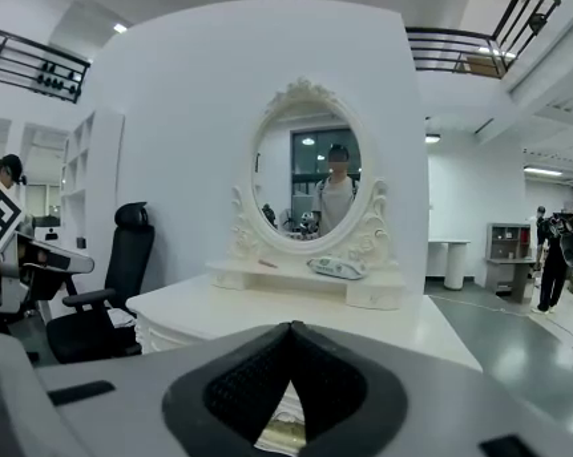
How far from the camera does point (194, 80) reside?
3.106 ft

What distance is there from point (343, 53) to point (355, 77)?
0.465ft

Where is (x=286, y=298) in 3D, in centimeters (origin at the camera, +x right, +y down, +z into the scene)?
(-0.1, 23.9, 67.0)

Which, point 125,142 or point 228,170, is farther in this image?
point 125,142

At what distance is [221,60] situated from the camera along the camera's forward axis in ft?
2.867

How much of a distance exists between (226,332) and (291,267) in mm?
329

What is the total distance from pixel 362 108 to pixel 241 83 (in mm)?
587

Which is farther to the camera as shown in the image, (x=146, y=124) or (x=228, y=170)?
(x=146, y=124)

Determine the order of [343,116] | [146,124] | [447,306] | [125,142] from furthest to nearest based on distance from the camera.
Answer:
1. [447,306]
2. [125,142]
3. [146,124]
4. [343,116]

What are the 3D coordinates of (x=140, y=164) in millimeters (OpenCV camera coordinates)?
(-990, -432, 1162)

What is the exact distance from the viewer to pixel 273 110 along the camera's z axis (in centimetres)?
75.8

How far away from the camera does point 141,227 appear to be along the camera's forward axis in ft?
3.412

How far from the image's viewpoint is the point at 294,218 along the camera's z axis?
789mm

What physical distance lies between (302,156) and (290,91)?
0.896ft

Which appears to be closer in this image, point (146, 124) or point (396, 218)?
point (396, 218)

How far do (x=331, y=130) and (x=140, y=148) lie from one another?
4.175 ft

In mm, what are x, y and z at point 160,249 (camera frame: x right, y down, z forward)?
(-751, 123, 1091)

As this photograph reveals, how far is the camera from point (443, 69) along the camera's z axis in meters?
1.773

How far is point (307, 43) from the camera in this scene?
27.88 inches

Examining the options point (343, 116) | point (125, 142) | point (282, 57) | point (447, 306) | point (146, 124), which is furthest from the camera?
point (447, 306)

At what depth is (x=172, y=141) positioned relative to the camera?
1.022 meters

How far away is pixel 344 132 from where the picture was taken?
0.698 m

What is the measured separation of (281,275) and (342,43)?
98.6cm
